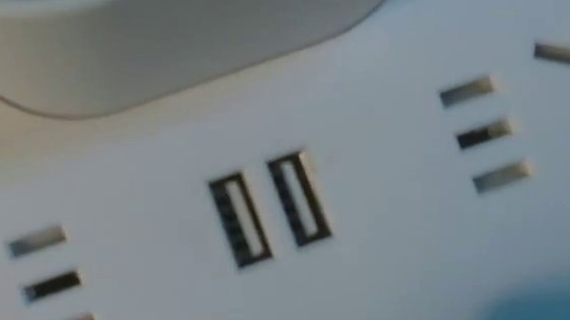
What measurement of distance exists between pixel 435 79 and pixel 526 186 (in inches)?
0.80

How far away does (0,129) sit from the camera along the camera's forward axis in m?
0.131

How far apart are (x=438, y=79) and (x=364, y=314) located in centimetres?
3.6

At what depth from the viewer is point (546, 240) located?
139 mm

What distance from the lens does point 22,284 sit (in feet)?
0.426

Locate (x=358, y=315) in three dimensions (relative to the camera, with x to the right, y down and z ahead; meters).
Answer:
(0.010, 0.022, 0.135)

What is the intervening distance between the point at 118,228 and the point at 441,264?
0.153ft

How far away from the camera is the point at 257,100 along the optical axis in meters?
0.136

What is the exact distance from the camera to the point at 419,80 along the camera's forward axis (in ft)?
0.459

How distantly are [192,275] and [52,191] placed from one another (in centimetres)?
2.4

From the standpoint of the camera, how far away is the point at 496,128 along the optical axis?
5.61 inches

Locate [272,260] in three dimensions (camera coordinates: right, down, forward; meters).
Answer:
(-0.002, 0.015, 0.134)

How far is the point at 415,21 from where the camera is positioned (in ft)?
0.462

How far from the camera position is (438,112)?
140 millimetres

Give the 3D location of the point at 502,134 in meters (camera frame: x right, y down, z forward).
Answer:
(0.032, -0.004, 0.142)

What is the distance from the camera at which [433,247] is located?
0.449 feet

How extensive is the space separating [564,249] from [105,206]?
0.218ft

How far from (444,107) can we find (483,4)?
17 mm
